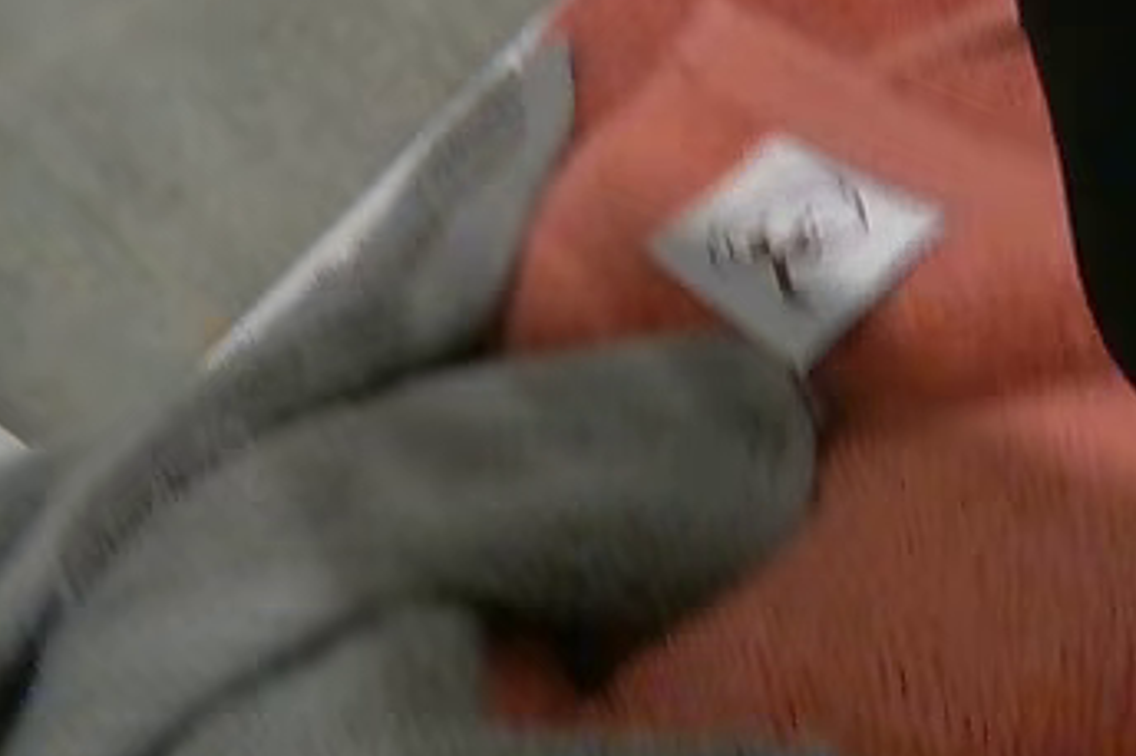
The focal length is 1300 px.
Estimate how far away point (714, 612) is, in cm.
18.3
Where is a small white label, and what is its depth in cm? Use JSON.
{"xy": [797, 242], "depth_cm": 21.2}
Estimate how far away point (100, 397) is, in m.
0.54
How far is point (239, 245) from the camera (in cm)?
54.3
